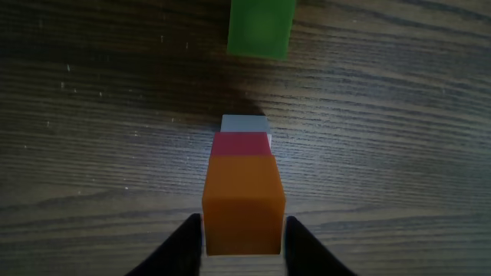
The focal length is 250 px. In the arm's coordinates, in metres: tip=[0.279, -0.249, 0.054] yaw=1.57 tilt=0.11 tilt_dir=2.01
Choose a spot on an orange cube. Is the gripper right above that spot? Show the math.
Orange cube: pixel (243, 201)
Going straight down, the gripper lands at: (240, 230)
Error right in the image ≈ 0.001 m
Error up in the image ≈ 0.020 m
Image right, in the arm's axes = (cos(yaw), sin(yaw)) = (cos(1.57), sin(1.57)) = (0.001, 1.000)
Image up, in the arm's axes = (-sin(yaw), cos(yaw)) = (-1.000, 0.001)
Move = error right * image right + error up * image up = 0.001 * (0.001, 1.000) + 0.020 * (-1.000, 0.001) = (-0.020, 0.001) m
New position = tip + move = (0.279, -0.249) + (-0.020, 0.001) = (0.259, -0.248) m
Length of the move = sqrt((-0.020)^2 + 0.001^2) = 0.02002 m
Lined up (within 0.02 m)? 0.02002 >= 0.02, so no
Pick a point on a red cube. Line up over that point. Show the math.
Red cube: pixel (242, 144)
Going straight down, the gripper lands at: (240, 230)
Error right in the image ≈ 0.002 m
Error up in the image ≈ 0.025 m
Image right, in the arm's axes = (cos(yaw), sin(yaw)) = (cos(1.57), sin(1.57)) = (0.001, 1.000)
Image up, in the arm's axes = (-sin(yaw), cos(yaw)) = (-1.000, 0.001)
Move = error right * image right + error up * image up = 0.002 * (0.001, 1.000) + 0.025 * (-1.000, 0.001) = (-0.025, 0.002) m
New position = tip + move = (0.279, -0.249) + (-0.025, 0.002) = (0.254, -0.247) m
Length of the move = sqrt((-0.025)^2 + 0.002^2) = 0.025 m
Lined up to begin with (within 0.02 m)? 0.025 >= 0.02, so no
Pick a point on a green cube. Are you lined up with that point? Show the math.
Green cube: pixel (261, 27)
Going straight down, the gripper lands at: (240, 230)
Error right in the image ≈ 0.011 m
Error up in the image ≈ 0.072 m
Image right, in the arm's axes = (cos(yaw), sin(yaw)) = (cos(1.57), sin(1.57)) = (0.001, 1.000)
Image up, in the arm's axes = (-sin(yaw), cos(yaw)) = (-1.000, 0.001)
Move = error right * image right + error up * image up = 0.011 * (0.001, 1.000) + 0.072 * (-1.000, 0.001) = (-0.072, 0.011) m
New position = tip + move = (0.279, -0.249) + (-0.072, 0.011) = (0.207, -0.238) m
Length of the move = sqrt((-0.072)^2 + 0.011^2) = 0.073 m
Lined up (within 0.02 m)? 0.073 >= 0.02, so no
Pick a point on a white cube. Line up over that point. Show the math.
White cube: pixel (245, 122)
Going straight down, the gripper lands at: (240, 230)
Error right in the image ≈ 0.005 m
Error up in the image ≈ 0.024 m
Image right, in the arm's axes = (cos(yaw), sin(yaw)) = (cos(1.57), sin(1.57)) = (0.001, 1.000)
Image up, in the arm's axes = (-sin(yaw), cos(yaw)) = (-1.000, 0.001)
Move = error right * image right + error up * image up = 0.005 * (0.001, 1.000) + 0.024 * (-1.000, 0.001) = (-0.024, 0.005) m
New position = tip + move = (0.279, -0.249) + (-0.024, 0.005) = (0.255, -0.244) m
Length of the move = sqrt((-0.024)^2 + 0.005^2) = 0.025 m
Lined up to begin with (within 0.02 m)? 0.025 >= 0.02, so no
